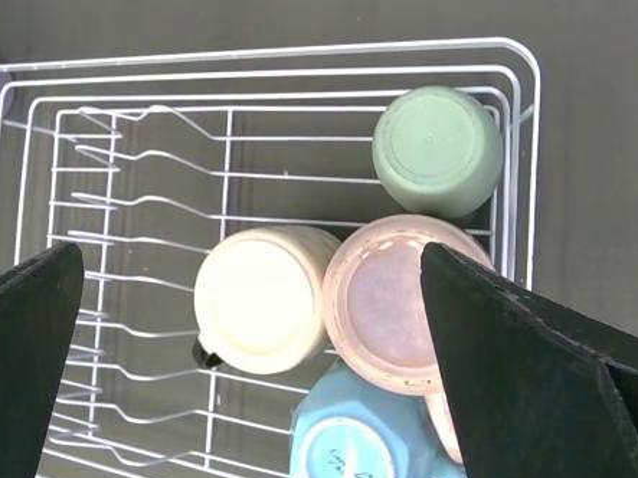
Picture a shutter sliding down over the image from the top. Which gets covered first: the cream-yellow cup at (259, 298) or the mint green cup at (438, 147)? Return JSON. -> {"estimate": "the mint green cup"}
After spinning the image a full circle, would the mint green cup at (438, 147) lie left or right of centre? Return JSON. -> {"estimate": "right"}
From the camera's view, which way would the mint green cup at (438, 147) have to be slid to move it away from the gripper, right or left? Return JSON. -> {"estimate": "right"}
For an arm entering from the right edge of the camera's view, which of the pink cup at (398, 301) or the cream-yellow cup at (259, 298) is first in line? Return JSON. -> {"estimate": "the pink cup"}
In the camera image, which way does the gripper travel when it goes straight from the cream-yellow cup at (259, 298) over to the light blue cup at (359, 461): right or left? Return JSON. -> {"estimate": "right"}
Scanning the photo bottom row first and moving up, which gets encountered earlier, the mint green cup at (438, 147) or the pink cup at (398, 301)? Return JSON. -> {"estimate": "the pink cup"}
